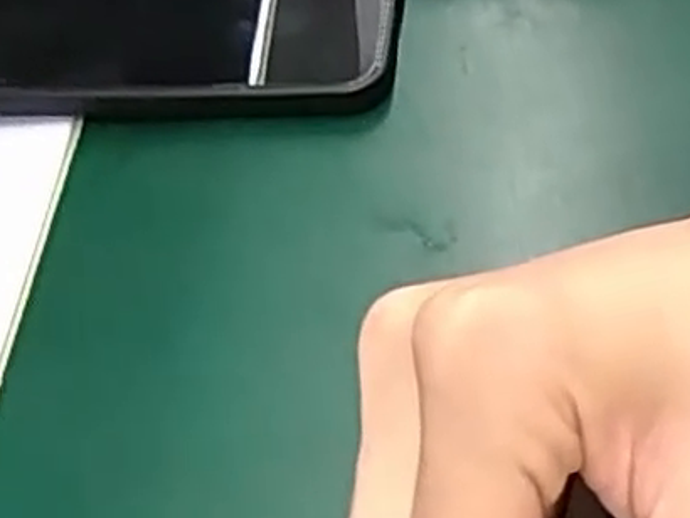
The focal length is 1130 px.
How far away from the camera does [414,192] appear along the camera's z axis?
31.4 cm

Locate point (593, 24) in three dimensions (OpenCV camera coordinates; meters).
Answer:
(0.079, -0.075, 0.352)

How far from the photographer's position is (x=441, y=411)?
0.179 m

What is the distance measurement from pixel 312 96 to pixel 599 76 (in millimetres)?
89

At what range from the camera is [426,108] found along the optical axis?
0.333m

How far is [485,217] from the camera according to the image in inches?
11.95

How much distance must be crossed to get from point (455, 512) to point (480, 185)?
0.147m

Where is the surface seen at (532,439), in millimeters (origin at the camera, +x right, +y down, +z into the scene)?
(29, 28, 176)

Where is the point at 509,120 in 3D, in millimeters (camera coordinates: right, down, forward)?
(48, -41, 328)

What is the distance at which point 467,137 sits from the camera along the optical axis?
0.324 meters

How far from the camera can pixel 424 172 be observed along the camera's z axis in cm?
31.8

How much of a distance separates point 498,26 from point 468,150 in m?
0.055

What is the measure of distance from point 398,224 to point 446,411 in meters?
0.134

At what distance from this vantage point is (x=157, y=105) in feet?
1.125

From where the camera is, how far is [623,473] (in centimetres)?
18.7

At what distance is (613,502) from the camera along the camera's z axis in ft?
0.623

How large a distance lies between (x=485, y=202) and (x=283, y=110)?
0.229ft

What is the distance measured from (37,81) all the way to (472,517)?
22.6 cm
